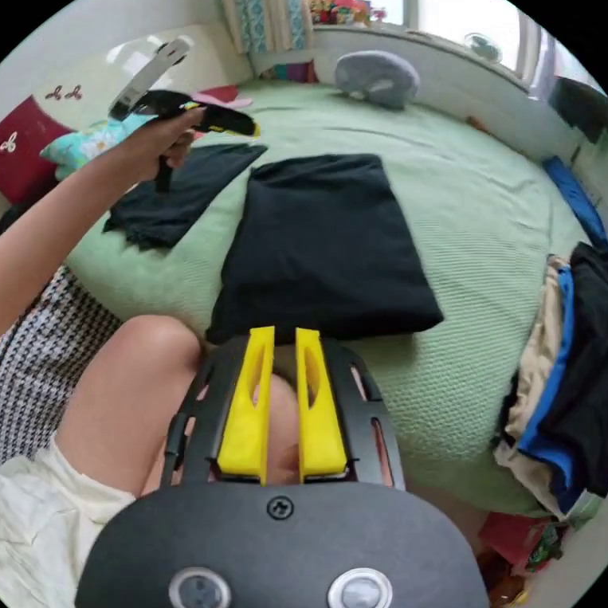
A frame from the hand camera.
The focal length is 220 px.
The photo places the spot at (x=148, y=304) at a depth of 13 inches.
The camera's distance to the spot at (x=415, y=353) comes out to 10 inches.
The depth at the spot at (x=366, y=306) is 10 inches.
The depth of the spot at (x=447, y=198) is 16 inches.
